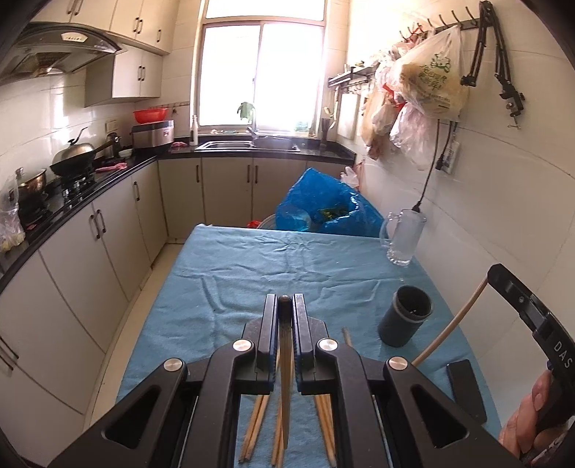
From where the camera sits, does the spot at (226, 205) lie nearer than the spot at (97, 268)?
no
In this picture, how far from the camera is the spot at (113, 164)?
around 1128 mm
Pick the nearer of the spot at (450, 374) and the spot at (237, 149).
the spot at (450, 374)
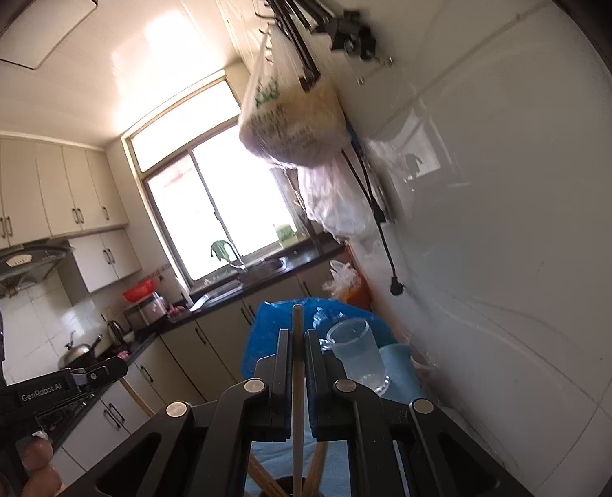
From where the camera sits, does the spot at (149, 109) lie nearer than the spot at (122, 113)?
no
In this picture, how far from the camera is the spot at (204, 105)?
around 1914 mm
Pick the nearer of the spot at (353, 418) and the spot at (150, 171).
the spot at (353, 418)
